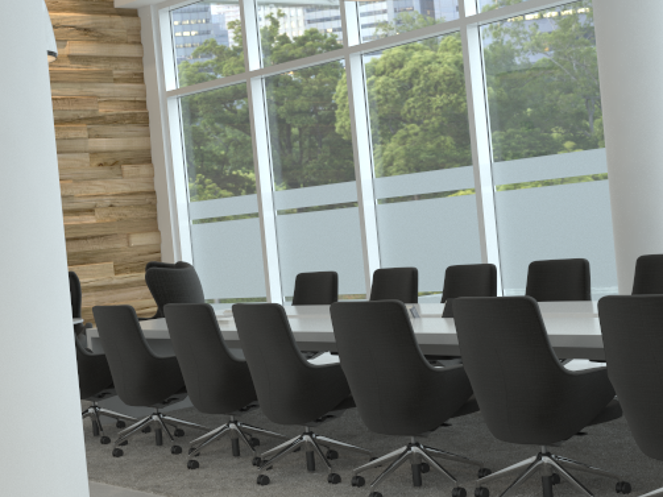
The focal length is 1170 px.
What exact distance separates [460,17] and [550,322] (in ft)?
18.8

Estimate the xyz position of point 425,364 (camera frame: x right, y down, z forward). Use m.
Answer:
(0.43, 0.54, 5.45)

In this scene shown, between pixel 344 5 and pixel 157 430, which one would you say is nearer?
pixel 157 430

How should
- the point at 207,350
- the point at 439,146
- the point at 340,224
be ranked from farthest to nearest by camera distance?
the point at 340,224, the point at 439,146, the point at 207,350

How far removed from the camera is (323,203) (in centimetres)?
1297

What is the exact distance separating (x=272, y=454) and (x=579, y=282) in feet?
8.32

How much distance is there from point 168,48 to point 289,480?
30.5 feet

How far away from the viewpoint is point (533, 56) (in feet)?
35.5

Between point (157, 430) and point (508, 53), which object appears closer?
point (157, 430)

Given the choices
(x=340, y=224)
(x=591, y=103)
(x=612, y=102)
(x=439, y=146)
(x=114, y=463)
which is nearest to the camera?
(x=114, y=463)

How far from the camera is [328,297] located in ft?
31.3

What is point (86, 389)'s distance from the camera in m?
7.93

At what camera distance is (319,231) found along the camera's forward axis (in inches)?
514

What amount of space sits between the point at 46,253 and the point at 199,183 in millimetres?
10455

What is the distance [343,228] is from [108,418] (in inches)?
183

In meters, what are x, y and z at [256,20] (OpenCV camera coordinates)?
(-0.87, -2.64, 13.51)

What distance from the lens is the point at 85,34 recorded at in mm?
14125

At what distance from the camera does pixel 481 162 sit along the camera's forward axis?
11191mm

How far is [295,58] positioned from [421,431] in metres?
8.15

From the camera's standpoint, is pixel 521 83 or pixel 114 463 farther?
pixel 521 83

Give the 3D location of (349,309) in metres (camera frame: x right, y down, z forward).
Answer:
(0.09, 0.29, 5.59)

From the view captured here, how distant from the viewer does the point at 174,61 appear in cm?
1457

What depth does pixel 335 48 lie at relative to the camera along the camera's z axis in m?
12.7
